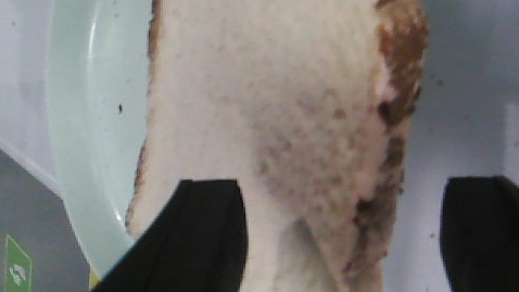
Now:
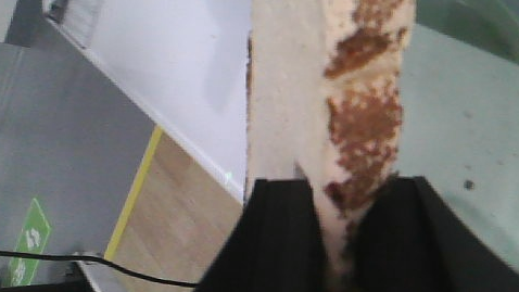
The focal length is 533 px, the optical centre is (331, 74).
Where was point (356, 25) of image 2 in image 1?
moved
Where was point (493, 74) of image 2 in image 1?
out of view
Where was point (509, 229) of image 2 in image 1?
hidden
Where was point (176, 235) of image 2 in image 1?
hidden
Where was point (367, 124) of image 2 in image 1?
moved
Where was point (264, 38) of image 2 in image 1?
moved
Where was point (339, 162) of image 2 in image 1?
moved
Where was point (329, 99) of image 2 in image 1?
moved
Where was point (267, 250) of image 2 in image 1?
on the gripper
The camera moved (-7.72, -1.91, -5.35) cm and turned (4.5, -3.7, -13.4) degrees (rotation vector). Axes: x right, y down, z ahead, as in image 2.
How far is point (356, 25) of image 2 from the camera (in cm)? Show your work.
Same point in image 1: it moved, so can't triangulate
Depth ≈ 8.4 cm
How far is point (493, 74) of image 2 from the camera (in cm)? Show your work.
Same point in image 1: out of view, so can't triangulate
Depth ≈ 24.5 cm
